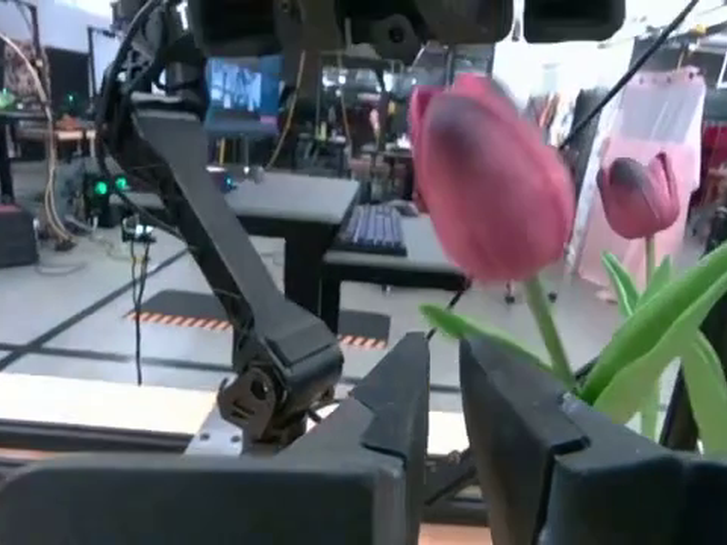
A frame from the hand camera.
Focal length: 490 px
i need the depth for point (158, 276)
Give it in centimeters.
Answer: 351 cm, roughly.
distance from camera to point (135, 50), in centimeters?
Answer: Point (135, 50) sits about 41 cm away.
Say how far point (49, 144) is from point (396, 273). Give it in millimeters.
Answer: Looks like 4012 mm.
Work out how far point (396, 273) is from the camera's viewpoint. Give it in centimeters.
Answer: It's about 99 cm away.
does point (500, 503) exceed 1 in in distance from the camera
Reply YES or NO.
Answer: YES
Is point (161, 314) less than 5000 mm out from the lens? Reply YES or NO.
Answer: YES
